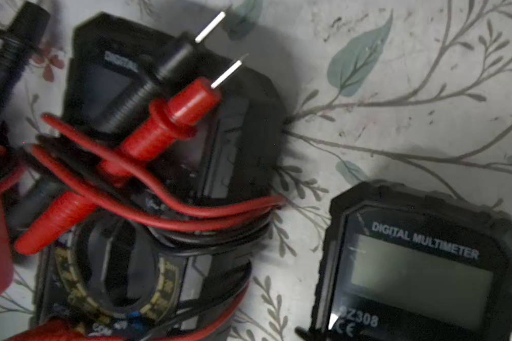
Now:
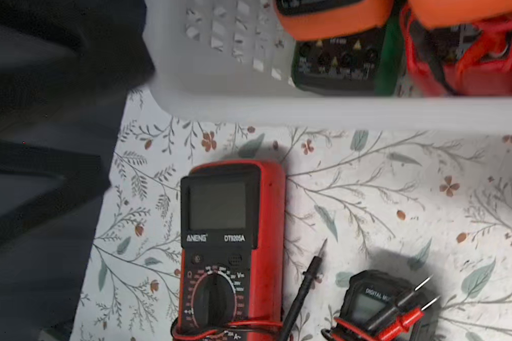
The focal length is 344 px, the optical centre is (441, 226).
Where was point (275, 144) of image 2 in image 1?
out of view
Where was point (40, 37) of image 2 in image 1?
moved
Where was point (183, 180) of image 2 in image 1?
out of view
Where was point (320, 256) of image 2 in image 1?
[44, 6]
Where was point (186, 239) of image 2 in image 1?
out of view
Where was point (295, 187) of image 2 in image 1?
out of view
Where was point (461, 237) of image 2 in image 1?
out of view
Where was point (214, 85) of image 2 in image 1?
out of view
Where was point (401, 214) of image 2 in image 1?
out of view
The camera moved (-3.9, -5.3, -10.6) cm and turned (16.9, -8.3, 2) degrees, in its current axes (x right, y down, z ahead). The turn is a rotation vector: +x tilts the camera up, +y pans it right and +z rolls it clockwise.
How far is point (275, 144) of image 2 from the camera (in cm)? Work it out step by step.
In image 1: out of view, so can't triangulate
Depth ≈ 30.6 cm
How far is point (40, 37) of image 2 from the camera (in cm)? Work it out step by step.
In image 1: it moved, so can't triangulate
Depth ≈ 9.1 cm
